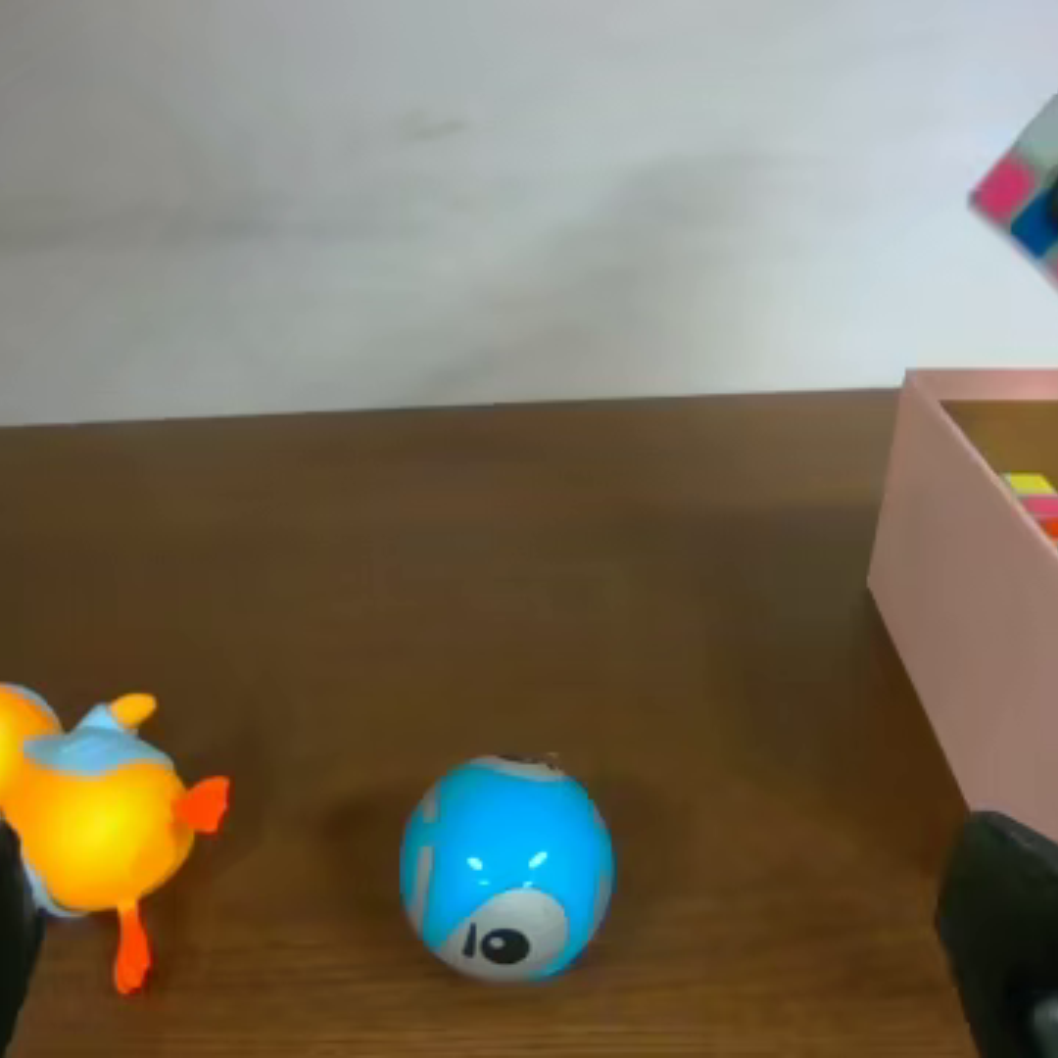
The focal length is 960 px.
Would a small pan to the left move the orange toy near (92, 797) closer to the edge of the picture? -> no
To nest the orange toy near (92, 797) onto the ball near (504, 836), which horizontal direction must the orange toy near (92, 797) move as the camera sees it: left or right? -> right
